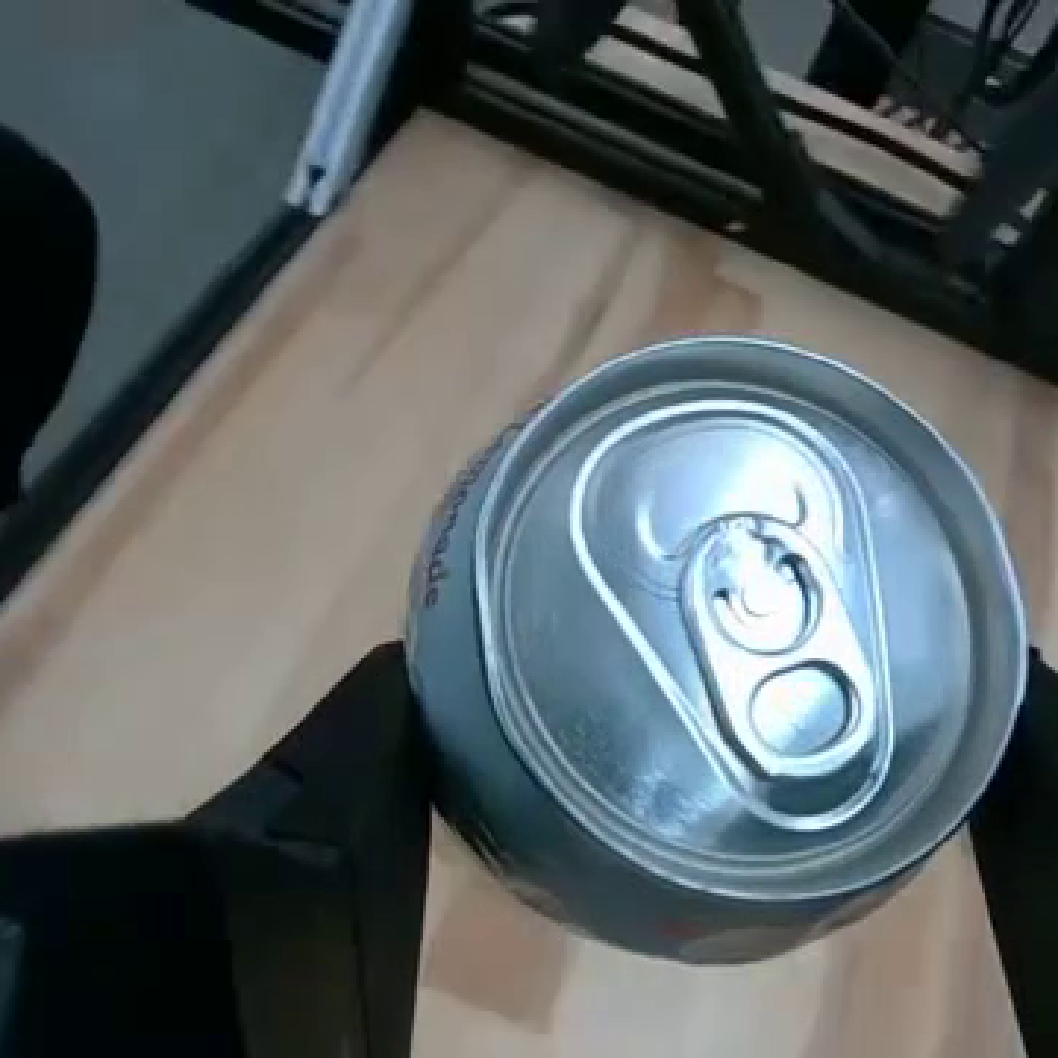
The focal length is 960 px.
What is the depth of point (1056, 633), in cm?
44.4
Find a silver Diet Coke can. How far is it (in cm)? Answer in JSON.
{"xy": [715, 621], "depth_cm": 8.4}
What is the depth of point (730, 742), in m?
0.081
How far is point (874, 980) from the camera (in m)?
0.344
